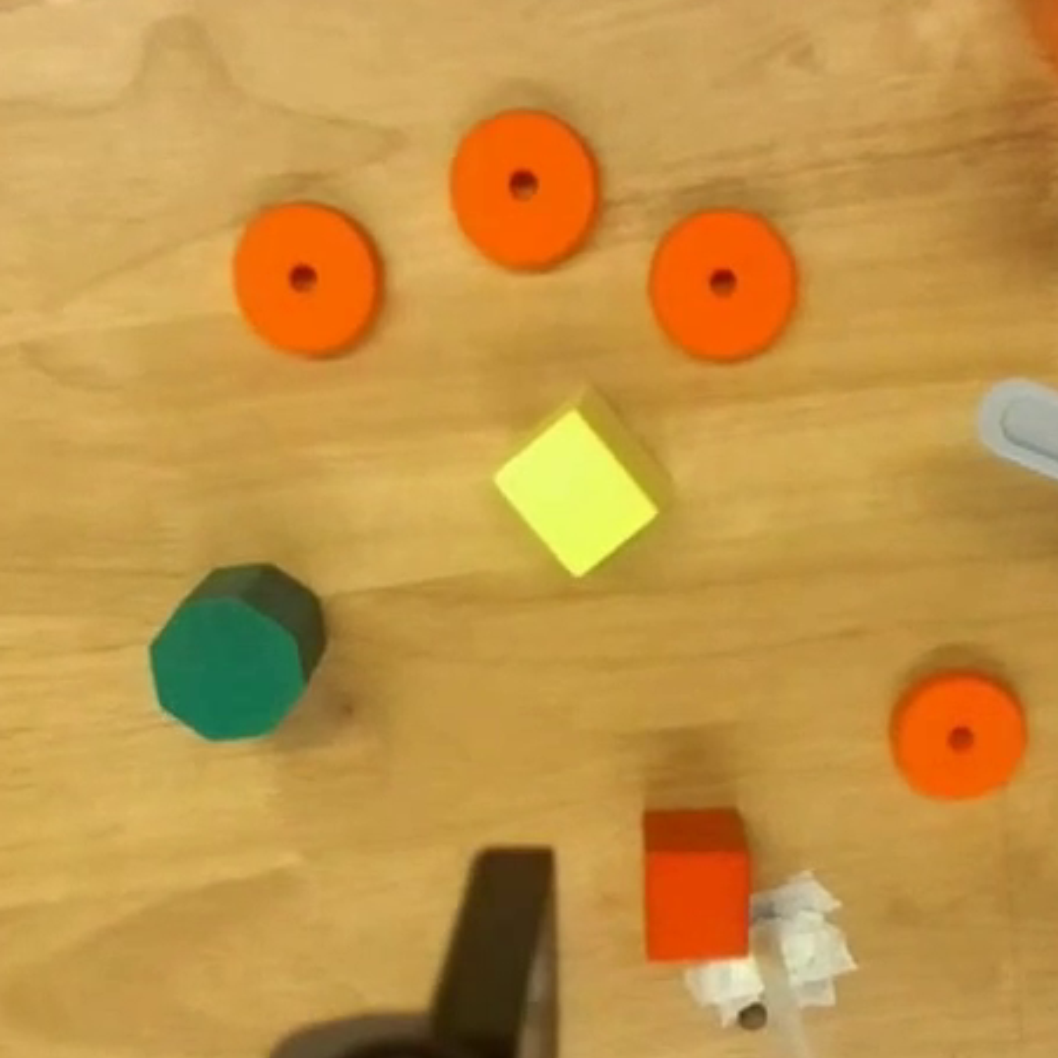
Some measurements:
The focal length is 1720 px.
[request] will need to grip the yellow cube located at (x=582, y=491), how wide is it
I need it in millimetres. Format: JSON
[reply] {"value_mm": 36}
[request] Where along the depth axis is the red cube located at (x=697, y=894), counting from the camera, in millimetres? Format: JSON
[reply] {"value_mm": 462}
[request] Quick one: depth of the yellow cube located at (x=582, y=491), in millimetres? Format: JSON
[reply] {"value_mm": 434}
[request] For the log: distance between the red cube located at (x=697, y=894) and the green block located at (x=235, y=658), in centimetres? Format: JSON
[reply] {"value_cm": 13.5}
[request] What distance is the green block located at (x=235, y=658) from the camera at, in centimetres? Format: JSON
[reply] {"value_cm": 43.2}
